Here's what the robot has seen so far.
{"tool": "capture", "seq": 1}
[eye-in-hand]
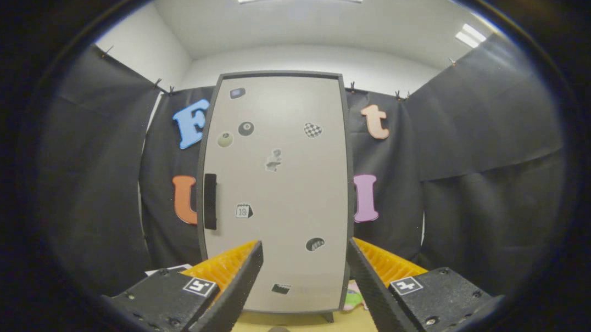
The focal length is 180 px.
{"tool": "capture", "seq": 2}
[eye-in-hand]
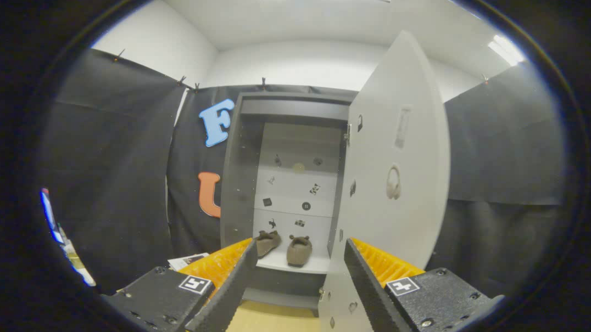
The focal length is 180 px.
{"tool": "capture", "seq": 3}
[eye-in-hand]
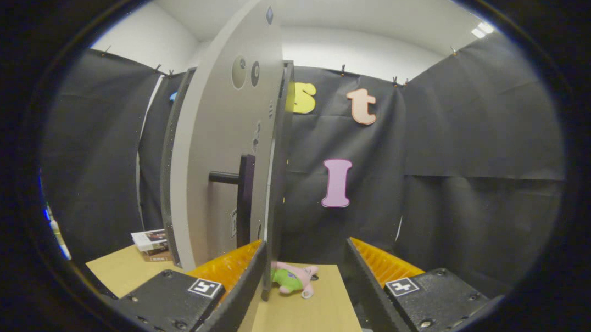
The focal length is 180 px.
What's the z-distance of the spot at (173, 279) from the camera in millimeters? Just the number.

63

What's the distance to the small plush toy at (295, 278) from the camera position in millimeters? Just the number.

618

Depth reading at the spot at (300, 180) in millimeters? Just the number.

1007

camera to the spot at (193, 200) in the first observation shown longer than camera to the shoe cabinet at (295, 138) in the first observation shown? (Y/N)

Y

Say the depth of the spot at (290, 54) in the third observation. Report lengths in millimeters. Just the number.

1150

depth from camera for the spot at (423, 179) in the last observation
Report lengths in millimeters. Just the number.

768

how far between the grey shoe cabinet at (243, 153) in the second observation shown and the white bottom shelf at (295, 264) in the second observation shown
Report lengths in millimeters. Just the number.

495

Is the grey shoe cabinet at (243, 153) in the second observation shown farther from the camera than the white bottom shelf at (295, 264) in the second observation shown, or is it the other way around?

grey shoe cabinet

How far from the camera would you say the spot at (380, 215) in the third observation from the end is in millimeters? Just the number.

1047

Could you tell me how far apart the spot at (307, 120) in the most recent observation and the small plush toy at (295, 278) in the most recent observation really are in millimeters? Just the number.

951

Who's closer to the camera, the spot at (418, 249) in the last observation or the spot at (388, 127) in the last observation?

spot at (418, 249) in the last observation

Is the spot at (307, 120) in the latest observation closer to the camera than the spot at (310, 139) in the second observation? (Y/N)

N

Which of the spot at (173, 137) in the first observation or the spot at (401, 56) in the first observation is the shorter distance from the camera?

spot at (173, 137) in the first observation

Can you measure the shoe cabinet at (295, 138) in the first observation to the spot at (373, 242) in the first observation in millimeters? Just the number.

1035

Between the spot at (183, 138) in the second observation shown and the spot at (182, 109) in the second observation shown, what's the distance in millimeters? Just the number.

267

